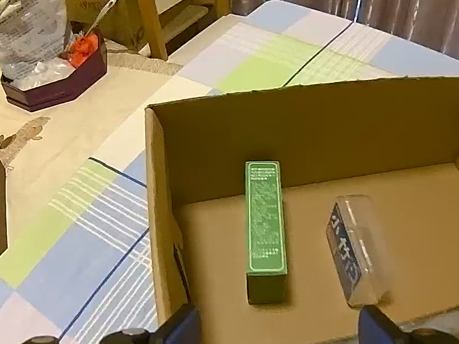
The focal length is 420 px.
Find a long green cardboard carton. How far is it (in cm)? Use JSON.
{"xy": [266, 229], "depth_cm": 33.4}
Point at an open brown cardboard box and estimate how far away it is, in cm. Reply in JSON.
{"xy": [344, 123], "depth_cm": 37.7}
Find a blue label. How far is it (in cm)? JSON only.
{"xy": [345, 251], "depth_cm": 34.6}
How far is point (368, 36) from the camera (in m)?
0.632
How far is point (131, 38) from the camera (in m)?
1.085
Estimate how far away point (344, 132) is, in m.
0.388
